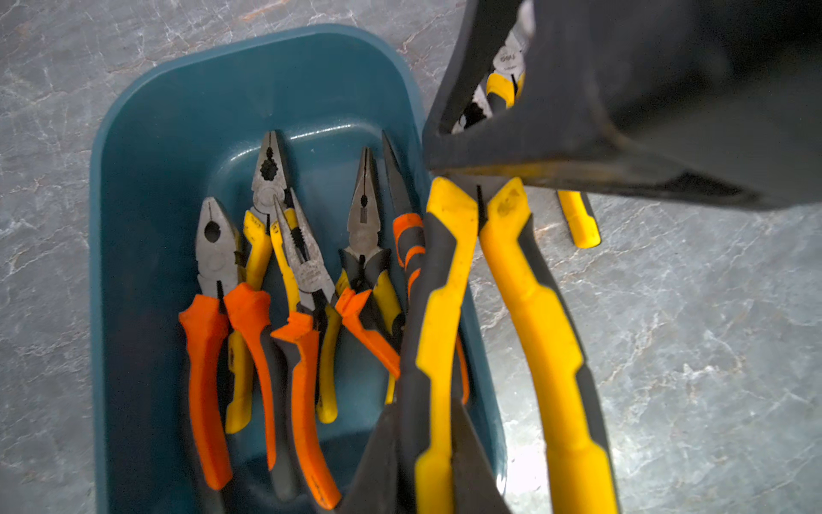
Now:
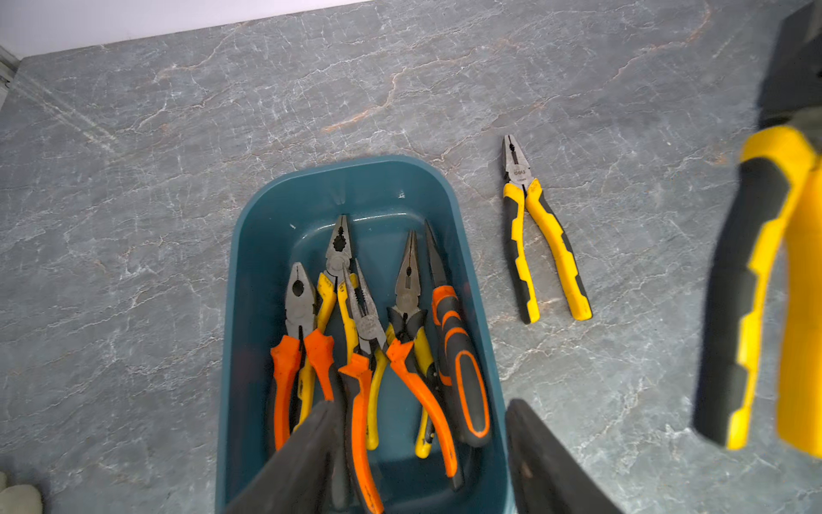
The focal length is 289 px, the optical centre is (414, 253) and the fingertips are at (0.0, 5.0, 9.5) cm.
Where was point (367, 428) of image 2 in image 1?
[318, 399]
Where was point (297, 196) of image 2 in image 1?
[195, 102]
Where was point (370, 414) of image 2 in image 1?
[323, 382]
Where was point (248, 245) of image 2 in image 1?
[125, 175]
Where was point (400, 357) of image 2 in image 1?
[353, 310]
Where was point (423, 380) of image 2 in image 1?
[385, 337]
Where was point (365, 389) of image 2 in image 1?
[309, 354]
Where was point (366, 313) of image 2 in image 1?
[307, 259]
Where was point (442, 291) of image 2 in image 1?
[404, 222]
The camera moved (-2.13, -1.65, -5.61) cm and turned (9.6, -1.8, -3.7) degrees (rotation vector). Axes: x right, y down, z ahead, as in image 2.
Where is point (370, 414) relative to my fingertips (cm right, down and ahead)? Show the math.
Same point in image 1: (323, 382)
Lens distortion: small
Without the rotation = (323, 382) rotated by (-9.6, 1.8, 3.7) degrees = (314, 437)
Shift in x = 314 - 370 = -56 px
Pixels from centre = 314 - 414 = -100 px
Depth = (focal length * move right - pixels from centre * move ahead) / shift = (289 * (-2.13) - (-100) * (-5.61)) / (-56) = (-615.57 - 561) / (-56) = -1176.57 / (-56) = 21.0 cm
Right of the camera ~ -3.3 cm
Down from the camera ~ 11.0 cm
From the fingertips = (right, down, depth) - fingertips = (-3.3, 11.0, 21.0) - (0.0, 5.0, 9.5) = (-3.3, 6.0, 11.5) cm
Between the fingers? no
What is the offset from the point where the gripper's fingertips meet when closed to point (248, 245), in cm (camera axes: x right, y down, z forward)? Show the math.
Same point in image 1: (125, 175)
Lens distortion: small
Without the rotation = (125, 175) rotated by (-9.6, 1.8, 3.7) degrees = (156, 210)
Shift in x = 156 - 248 = -92 px
Pixels from centre = 156 - 414 = -258 px
Depth = (focal length * move right - pixels from centre * move ahead) / shift = (289 * (-2.13) - (-258) * (-5.61)) / (-92) = (-615.57 - 1447.38) / (-92) = -2062.95 / (-92) = 22.4 cm
Right of the camera = (x - centre x) * depth / focal length = (248 - 414) * 22.4 / 289 = -12.9 cm
Down from the camera = (y - centre y) * depth / focal length = (245 - 253) * 22.4 / 289 = -0.6 cm
From the fingertips = (right, down, depth) - fingertips = (-12.9, -0.6, 22.4) - (0.0, 5.0, 9.5) = (-12.9, -5.6, 12.9) cm
Between the fingers? no
